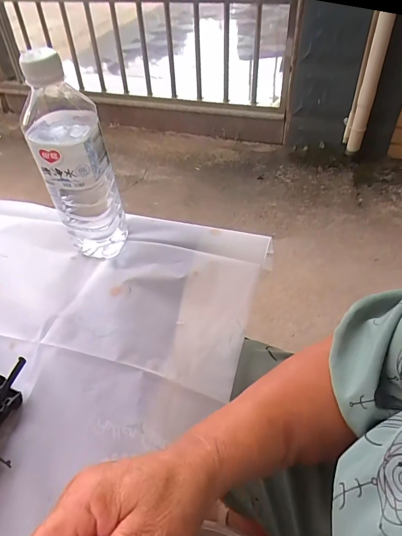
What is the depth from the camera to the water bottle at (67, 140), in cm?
38.8
